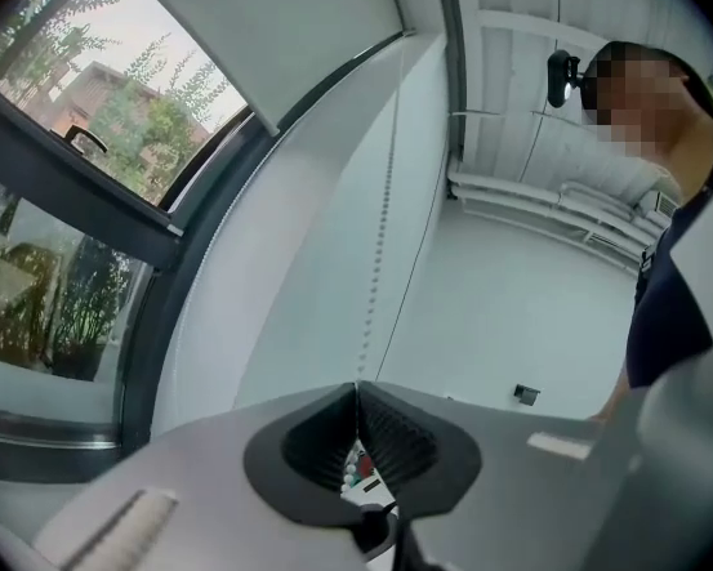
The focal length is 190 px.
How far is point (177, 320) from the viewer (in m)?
0.29

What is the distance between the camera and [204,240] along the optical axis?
0.993 ft

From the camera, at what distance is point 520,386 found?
1.16 m

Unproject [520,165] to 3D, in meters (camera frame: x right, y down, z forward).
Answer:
(1.456, -1.076, 1.274)

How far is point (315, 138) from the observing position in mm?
322

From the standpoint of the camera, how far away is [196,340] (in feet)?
0.82

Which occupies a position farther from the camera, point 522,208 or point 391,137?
point 522,208

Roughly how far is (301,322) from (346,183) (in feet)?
0.71

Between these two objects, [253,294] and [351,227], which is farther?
[351,227]

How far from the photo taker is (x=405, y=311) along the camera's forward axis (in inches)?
42.32

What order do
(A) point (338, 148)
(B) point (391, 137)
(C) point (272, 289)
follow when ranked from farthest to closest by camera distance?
1. (B) point (391, 137)
2. (A) point (338, 148)
3. (C) point (272, 289)

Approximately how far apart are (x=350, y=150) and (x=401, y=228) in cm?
36.3

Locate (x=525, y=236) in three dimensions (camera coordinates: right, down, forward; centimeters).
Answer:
(164.1, -48.4, 152.4)

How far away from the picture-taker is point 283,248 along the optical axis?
0.24 meters

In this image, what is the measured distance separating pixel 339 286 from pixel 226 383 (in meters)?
0.23

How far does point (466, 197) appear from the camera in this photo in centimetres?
157.2

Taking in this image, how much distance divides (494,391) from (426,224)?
4.599 ft

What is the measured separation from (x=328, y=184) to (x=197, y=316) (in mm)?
293

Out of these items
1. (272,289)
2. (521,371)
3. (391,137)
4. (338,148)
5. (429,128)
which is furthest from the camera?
(521,371)

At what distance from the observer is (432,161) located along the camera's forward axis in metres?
0.82

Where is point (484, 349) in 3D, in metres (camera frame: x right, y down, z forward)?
(1.041, 0.523, 1.380)

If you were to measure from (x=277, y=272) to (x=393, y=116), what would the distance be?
1.331 feet

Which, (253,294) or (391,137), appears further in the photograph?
(391,137)
